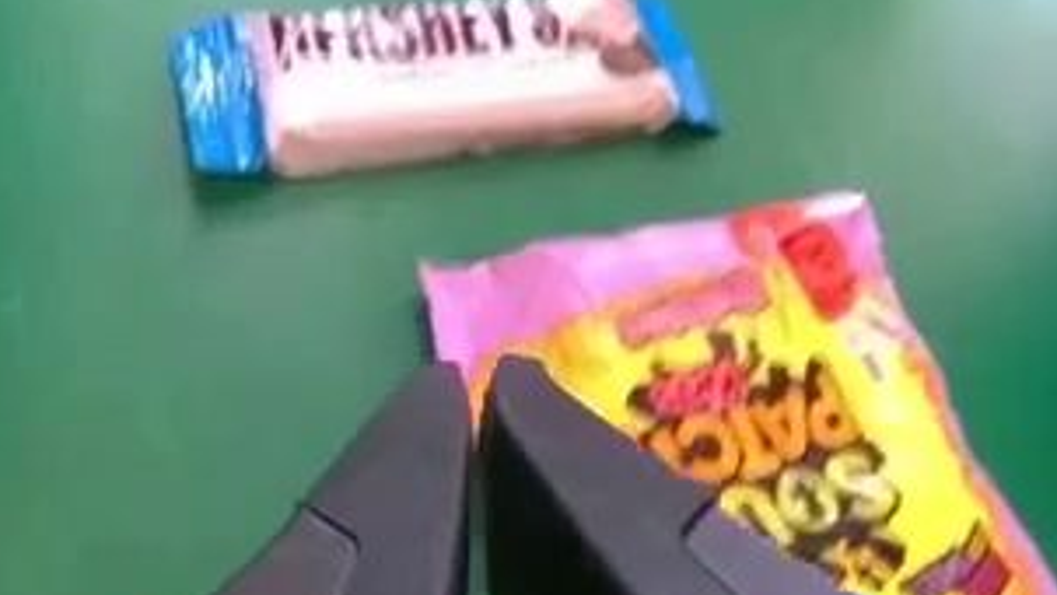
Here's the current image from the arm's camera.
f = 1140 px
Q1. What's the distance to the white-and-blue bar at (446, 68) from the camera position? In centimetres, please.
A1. It's roughly 19.2cm from the lens.

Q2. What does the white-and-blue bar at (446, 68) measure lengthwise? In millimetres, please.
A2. I'd say 94mm.

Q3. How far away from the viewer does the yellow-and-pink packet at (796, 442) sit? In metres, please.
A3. I'd say 0.159m.

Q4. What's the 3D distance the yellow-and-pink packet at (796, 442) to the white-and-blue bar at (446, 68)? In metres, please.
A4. The distance is about 0.081m.

